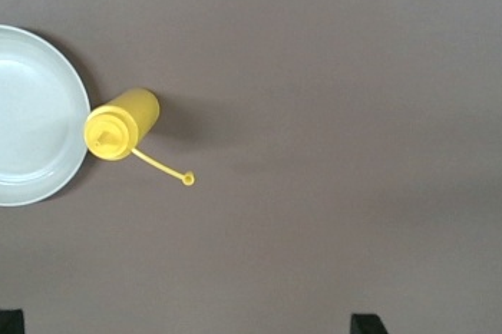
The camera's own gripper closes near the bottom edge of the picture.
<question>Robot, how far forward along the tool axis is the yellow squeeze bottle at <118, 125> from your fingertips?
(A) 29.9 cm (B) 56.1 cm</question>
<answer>A</answer>
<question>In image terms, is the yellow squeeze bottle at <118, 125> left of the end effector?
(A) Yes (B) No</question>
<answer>A</answer>
